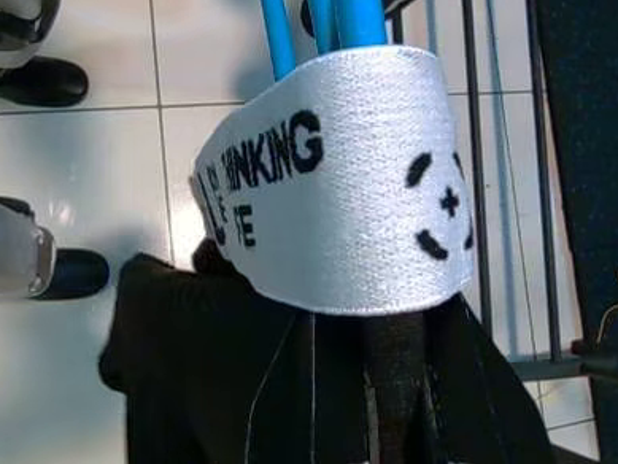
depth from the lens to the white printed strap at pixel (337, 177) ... 7.3 cm
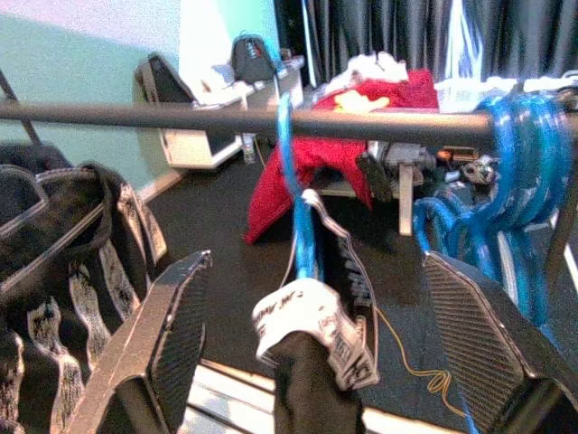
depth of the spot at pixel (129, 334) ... 7.6 cm
